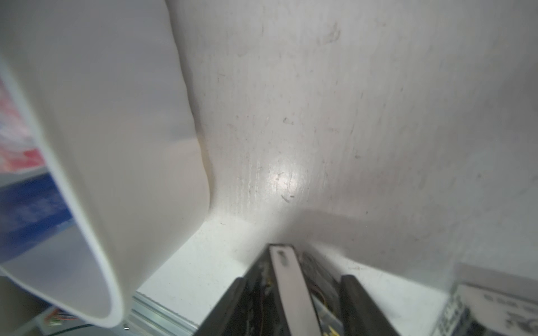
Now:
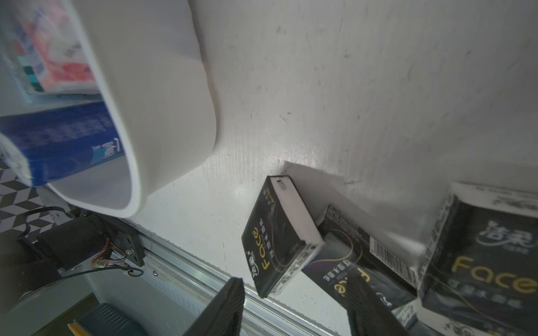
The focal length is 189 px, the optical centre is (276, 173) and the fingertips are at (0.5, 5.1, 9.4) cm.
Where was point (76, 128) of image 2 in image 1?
[37, 208]
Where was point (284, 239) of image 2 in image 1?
out of view
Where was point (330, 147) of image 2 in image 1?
[336, 234]
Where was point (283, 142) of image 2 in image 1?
[284, 220]
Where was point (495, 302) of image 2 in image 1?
out of view
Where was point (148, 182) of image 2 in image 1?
[129, 284]
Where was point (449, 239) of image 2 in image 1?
out of view
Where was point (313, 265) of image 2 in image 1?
out of view
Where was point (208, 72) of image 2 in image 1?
[202, 144]
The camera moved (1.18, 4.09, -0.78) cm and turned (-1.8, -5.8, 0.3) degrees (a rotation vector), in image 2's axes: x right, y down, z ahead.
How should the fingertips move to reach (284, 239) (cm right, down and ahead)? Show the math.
Match in image 1: out of view, so can't triangulate
Estimated depth: about 9.9 cm
Right of the camera: about 0.4 cm
Down from the camera: about 3.3 cm
From the fingertips = (right, down, depth) - fingertips = (0.4, 3.3, 9.9) - (0.5, 5.1, 9.4) = (-0.1, -1.8, 0.5) cm
If I closed now, would that point be between the fingertips? maybe
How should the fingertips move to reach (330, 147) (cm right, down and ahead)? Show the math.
Match in image 1: (336, 234)
Lens distortion: small
Without the rotation = (336, 234) rotated by (1.8, 5.8, -0.3) degrees = (357, 229)
Parallax in y = 229 - 147 = 82 px
Pixels from centre = 229 - 173 = 56 px
Depth = (focal length * move down - pixels from centre * move ahead) / parallax = (189 * 4.09 - 56 * (-0.78)) / 82 = (773.01 - (-43.68)) / 82 = 816.69 / 82 = 10.0 cm
Right of the camera = (x - centre x) * depth / focal length = (330 - 276) * 10.0 / 189 = 2.9 cm
Down from the camera = (y - centre y) * depth / focal length = (147 - 173) * 10.0 / 189 = -1.4 cm
From the fingertips = (right, down, depth) - fingertips = (2.9, -1.4, 10.0) - (0.5, 5.1, 9.4) = (2.4, -6.5, 0.6) cm
If I closed now, would that point be between the fingertips? no
